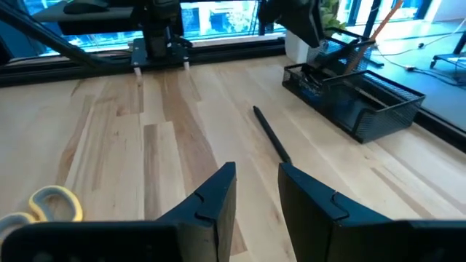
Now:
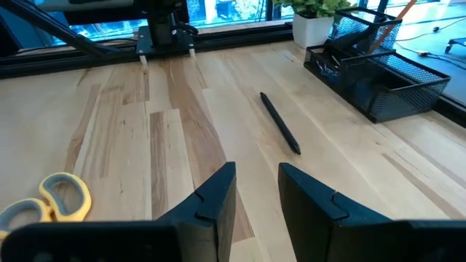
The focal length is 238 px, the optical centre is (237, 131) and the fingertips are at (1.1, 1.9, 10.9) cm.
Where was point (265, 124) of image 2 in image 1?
[258, 138]
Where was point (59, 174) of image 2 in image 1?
[50, 187]
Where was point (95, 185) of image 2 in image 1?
[86, 198]
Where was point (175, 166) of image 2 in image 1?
[168, 179]
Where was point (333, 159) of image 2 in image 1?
[324, 172]
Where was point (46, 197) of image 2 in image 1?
[36, 211]
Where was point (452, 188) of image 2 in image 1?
[436, 201]
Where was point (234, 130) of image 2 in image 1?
[228, 143]
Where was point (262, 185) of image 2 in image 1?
[256, 197]
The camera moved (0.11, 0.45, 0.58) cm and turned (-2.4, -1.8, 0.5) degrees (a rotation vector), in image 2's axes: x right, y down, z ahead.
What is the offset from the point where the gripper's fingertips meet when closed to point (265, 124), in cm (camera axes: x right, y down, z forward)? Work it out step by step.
In image 1: (258, 138)
Lens distortion: small
Corrected for the turn = (258, 138) rotated by (2.4, 1.8, -0.5) degrees = (266, 128)
Shift in y = 128 - 124 = 4 px, too small to triangulate
Depth by eye ≈ 33.3 cm
Right of the camera = (x - centre x) * depth / focal length = (265 - 237) * 33.3 / 238 = 3.9 cm
Down from the camera = (y - centre y) * depth / focal length = (124 - 131) * 33.3 / 238 = -1.0 cm
Offset = (right, down, depth) - fingertips = (3.9, -1.0, 33.3) - (1.1, 1.9, 10.9) = (2.8, -2.9, 22.4) cm
Between the fingers? no
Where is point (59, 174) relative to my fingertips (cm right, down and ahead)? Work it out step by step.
In image 1: (50, 187)
Lens distortion: small
Corrected for the turn = (50, 187) rotated by (2.4, 1.8, -0.5) degrees = (64, 177)
Shift in x = 64 - 59 = 5 px, too small to triangulate
Depth by eye ≈ 25.3 cm
Right of the camera ≈ -19.3 cm
Down from the camera ≈ 4.7 cm
Offset = (right, down, depth) - fingertips = (-19.3, 4.7, 25.3) - (1.1, 1.9, 10.9) = (-20.4, 2.8, 14.4) cm
Between the fingers? no
